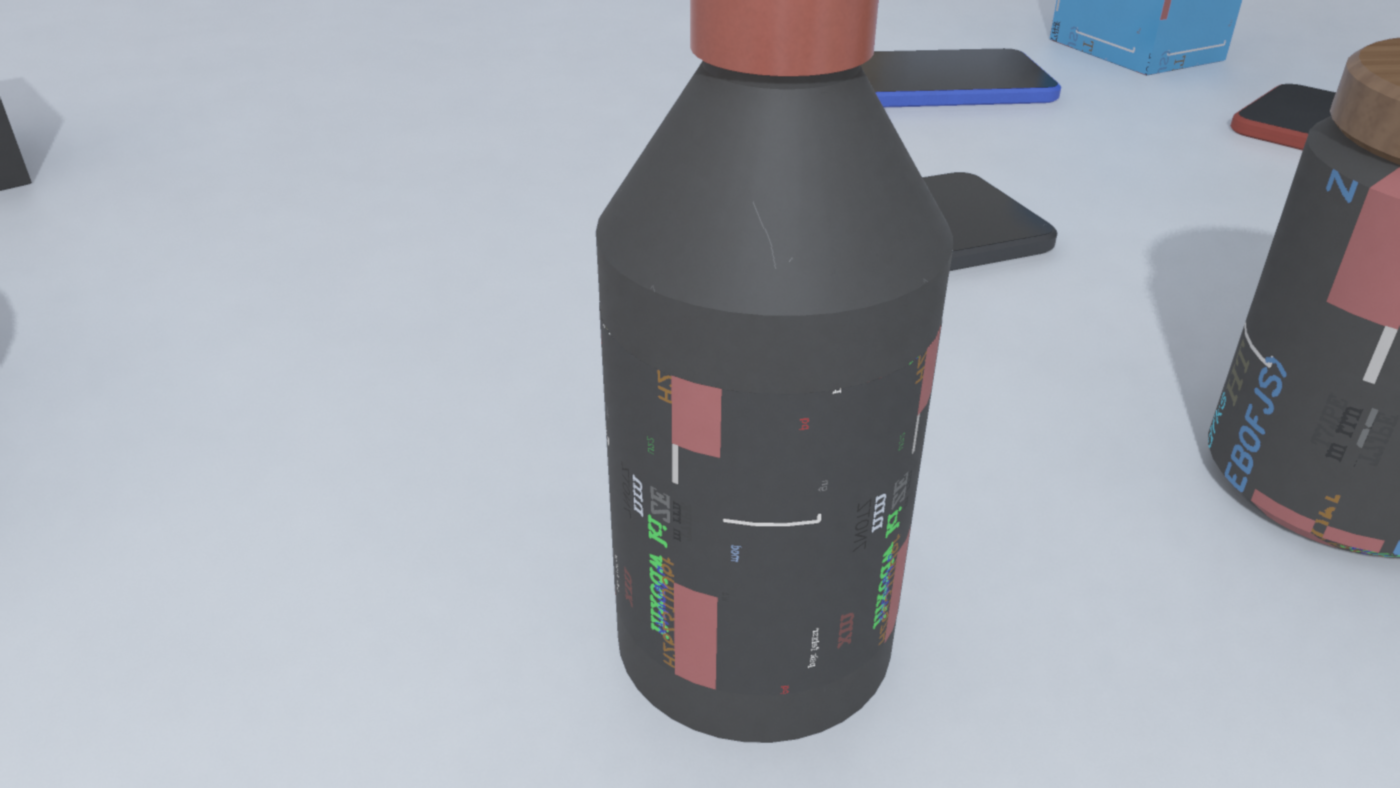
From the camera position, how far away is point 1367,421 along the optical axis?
0.251m

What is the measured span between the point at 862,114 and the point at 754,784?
0.434 ft

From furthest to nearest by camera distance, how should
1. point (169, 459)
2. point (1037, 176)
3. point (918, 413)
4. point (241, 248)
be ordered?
point (1037, 176)
point (241, 248)
point (169, 459)
point (918, 413)

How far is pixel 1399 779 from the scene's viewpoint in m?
0.218

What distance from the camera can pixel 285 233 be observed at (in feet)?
1.394

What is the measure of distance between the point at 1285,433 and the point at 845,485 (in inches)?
5.65

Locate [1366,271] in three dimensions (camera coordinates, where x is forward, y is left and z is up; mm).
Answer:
(238, -148, 27)

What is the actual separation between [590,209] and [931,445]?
0.648 ft

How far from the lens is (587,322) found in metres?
0.369

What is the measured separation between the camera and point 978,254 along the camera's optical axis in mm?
400

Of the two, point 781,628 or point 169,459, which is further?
point 169,459

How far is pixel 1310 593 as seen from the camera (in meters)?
0.262

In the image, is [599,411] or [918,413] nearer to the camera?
[918,413]

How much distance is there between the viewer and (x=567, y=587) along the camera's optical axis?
26.3 cm

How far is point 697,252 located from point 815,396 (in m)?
0.031

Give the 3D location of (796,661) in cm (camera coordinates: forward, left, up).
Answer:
(21.2, -1.9, -5.3)

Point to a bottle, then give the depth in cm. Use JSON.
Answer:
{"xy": [767, 375], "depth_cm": 17.3}

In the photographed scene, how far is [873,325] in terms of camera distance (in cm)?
17.2
